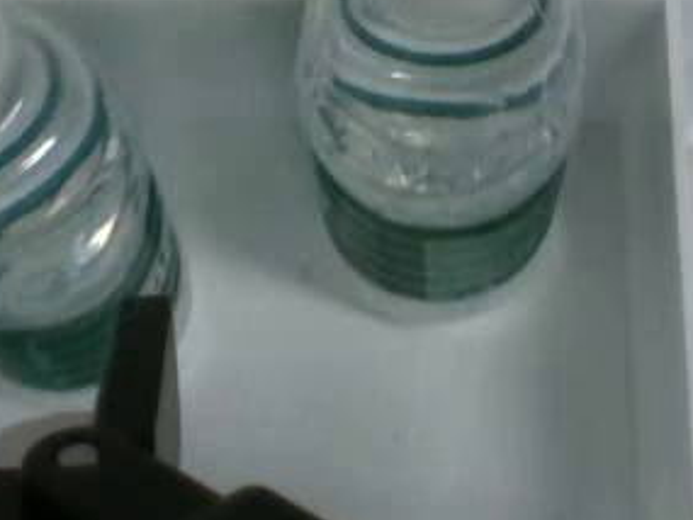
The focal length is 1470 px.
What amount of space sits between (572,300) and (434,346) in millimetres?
41

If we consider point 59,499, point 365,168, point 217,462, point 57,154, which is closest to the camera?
point 59,499

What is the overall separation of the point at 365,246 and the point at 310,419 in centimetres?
7.3

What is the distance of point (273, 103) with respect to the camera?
0.422 meters

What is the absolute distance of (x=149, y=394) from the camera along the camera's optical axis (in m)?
0.156

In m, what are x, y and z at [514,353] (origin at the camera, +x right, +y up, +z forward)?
(0.046, -0.026, 0.411)

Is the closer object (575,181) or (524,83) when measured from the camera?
(524,83)

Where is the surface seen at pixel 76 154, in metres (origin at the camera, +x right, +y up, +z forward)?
(-0.053, 0.021, 0.284)

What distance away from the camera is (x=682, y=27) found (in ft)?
1.163

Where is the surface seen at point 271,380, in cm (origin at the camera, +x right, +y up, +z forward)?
(-2.1, -3.3, 41.0)

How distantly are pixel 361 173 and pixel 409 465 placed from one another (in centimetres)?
11.8

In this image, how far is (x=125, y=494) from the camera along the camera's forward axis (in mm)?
130

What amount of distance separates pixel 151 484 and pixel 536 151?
0.187 m

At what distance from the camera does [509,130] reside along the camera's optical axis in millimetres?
292

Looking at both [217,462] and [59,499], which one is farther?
[217,462]

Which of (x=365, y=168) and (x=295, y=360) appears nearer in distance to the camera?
(x=365, y=168)

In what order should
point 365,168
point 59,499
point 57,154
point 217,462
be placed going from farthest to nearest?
1. point 217,462
2. point 365,168
3. point 57,154
4. point 59,499

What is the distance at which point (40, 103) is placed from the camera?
0.269 m

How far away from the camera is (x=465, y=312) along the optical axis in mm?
415

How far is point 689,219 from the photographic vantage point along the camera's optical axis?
1.108 feet

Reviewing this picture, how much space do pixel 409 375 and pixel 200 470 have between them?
0.206 feet

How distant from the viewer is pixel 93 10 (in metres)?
0.369

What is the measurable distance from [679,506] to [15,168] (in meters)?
0.166
